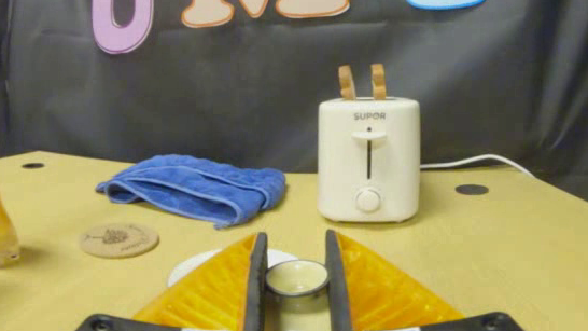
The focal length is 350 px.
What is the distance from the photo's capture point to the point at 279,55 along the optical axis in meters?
0.72

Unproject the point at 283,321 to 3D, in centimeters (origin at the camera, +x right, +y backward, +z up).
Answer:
(-0.4, -11.9, -6.7)

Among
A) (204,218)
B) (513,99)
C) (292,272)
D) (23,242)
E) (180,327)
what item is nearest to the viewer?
(180,327)

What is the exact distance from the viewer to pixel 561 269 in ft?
0.83

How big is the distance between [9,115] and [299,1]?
102.6 cm

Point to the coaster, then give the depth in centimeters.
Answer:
(119, 239), 36.3 centimeters

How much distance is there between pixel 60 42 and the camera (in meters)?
0.78

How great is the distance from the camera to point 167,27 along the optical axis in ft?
2.37

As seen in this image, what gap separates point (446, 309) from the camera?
0.09 metres

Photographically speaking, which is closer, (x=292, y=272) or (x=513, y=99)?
(x=292, y=272)

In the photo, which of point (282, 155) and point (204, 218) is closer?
point (204, 218)

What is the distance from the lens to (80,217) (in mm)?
431

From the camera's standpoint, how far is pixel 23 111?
0.86 metres

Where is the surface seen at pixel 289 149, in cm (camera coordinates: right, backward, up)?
(-1.1, -78.4, 4.1)

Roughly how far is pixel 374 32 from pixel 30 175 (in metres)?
0.83

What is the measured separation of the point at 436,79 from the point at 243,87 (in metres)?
0.42

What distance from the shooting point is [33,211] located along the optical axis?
41.6 cm

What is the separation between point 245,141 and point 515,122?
0.59 m
